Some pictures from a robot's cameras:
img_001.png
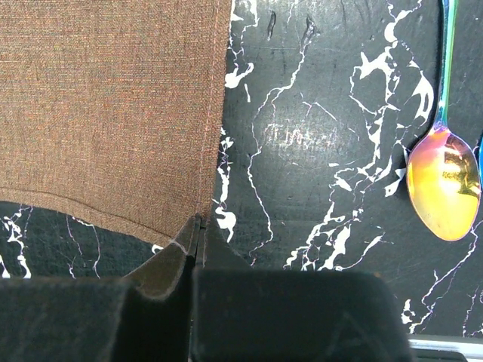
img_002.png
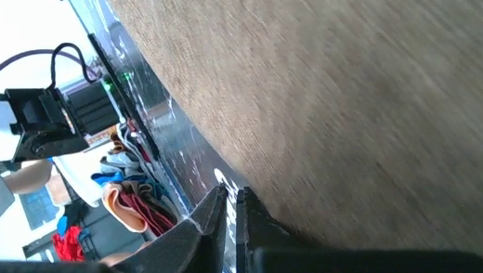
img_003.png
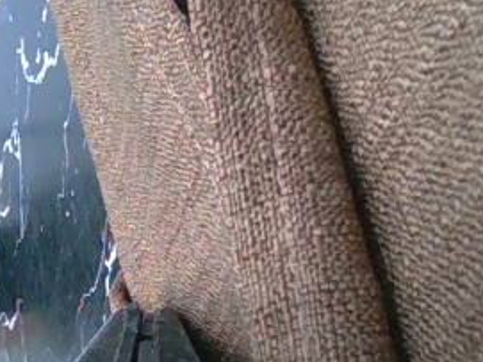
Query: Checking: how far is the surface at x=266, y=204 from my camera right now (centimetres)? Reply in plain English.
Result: The z-distance from the camera to the surface at x=266, y=204 is 9.9 cm.
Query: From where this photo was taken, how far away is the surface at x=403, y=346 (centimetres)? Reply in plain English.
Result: The picture puts the surface at x=403, y=346 at a depth of 9.2 cm.
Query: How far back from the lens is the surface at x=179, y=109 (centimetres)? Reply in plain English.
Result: Looking through the camera, the surface at x=179, y=109 is about 12.7 cm away.
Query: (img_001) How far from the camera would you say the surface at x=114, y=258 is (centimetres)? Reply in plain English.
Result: The picture puts the surface at x=114, y=258 at a depth of 24.9 cm.
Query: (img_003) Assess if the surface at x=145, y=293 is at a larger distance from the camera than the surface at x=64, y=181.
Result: no
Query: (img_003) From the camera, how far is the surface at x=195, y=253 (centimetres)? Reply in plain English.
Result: Seen from the camera, the surface at x=195, y=253 lies at a depth of 13.1 cm.
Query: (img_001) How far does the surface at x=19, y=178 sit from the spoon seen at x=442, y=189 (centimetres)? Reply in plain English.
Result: The distance separating the spoon seen at x=442, y=189 and the surface at x=19, y=178 is roughly 27.2 cm.
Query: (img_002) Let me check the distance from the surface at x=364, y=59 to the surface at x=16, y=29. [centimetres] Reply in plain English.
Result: As the crow flies, the surface at x=364, y=59 to the surface at x=16, y=29 is 78.8 cm.
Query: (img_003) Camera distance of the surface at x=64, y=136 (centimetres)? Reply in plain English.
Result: Along the camera's viewing axis, the surface at x=64, y=136 is 21.5 cm out.
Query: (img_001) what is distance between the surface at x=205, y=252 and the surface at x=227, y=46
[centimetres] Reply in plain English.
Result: The distance separating the surface at x=205, y=252 and the surface at x=227, y=46 is roughly 13.7 cm.
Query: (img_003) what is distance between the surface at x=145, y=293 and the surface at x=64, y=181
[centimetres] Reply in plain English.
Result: The direct distance between the surface at x=145, y=293 and the surface at x=64, y=181 works out to 7.4 cm.
